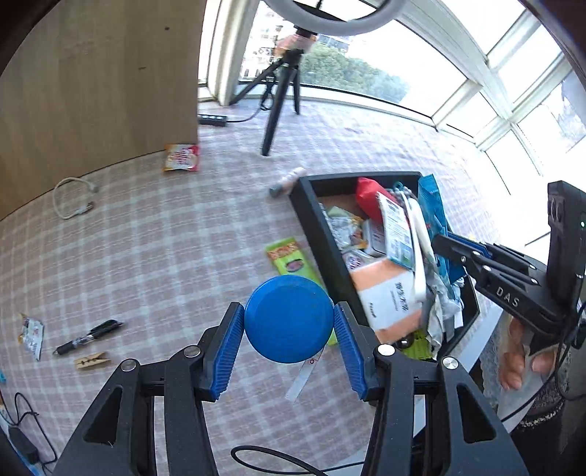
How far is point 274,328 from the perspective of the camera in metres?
0.106

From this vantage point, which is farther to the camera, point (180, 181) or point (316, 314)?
point (180, 181)

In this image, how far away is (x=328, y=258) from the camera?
0.280 m

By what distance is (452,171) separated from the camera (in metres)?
0.609

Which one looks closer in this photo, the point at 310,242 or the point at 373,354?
the point at 373,354

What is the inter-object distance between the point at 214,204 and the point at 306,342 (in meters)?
0.246

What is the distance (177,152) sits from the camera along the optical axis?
30.3cm

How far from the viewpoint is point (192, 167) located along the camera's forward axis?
0.304 meters

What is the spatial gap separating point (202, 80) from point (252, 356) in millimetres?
502

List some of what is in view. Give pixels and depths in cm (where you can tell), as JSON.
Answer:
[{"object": "white cable", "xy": [81, 210]}, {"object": "green packet", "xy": [289, 260], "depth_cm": 29.4}, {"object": "black container", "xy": [322, 238], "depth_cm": 28.2}, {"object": "wooden clothespin", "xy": [92, 361]}, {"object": "small packet", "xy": [32, 335]}, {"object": "small tube", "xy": [288, 181], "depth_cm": 32.5}]

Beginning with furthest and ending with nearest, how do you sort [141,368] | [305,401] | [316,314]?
1. [305,401]
2. [316,314]
3. [141,368]

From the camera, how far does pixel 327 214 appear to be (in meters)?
0.332

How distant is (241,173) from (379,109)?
1.725 ft

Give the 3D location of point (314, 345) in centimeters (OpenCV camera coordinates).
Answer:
(1.2, 4.9, 10.6)

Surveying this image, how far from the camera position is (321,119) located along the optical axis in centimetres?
44.4

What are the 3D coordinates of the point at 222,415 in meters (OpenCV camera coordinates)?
(-0.080, 0.197, 0.203)

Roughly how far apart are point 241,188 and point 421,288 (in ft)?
0.924

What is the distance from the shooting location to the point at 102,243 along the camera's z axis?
22.5 cm
